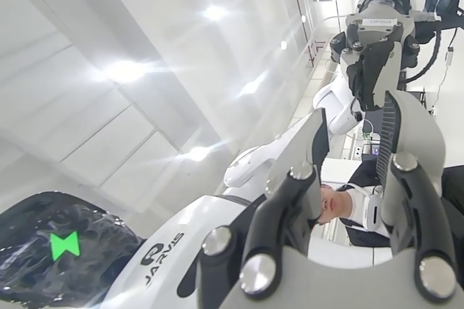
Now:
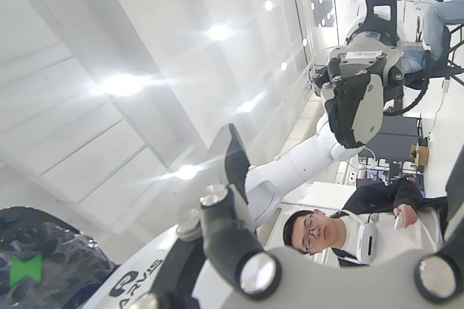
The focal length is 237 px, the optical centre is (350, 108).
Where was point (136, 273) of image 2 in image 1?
[162, 245]
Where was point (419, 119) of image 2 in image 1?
[423, 93]
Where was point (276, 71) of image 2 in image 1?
[276, 50]
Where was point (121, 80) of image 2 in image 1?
[123, 66]
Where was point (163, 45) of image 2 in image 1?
[160, 29]
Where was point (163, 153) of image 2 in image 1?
[173, 136]
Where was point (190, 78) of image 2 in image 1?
[191, 62]
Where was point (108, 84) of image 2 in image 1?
[111, 71]
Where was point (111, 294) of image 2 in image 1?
[142, 263]
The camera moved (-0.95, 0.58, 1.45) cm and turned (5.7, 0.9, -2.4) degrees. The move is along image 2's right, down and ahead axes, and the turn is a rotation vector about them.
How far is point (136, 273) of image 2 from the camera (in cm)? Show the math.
Same point in image 1: (162, 245)
Lens distortion: small
Without the rotation = (162, 245) rotated by (-5.7, -0.9, 2.4) degrees = (137, 272)
Shift in x = 137 - 136 = 1 px, too small to triangulate
Depth ~ 33.6 cm
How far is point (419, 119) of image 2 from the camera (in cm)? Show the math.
Same point in image 1: (423, 93)
Lens distortion: small
Without the rotation = (423, 93) rotated by (-5.7, -0.9, 2.4) degrees = (419, 120)
Shift in y = 120 - 119 = 1 px, too small to triangulate
Depth ~ 515.2 cm
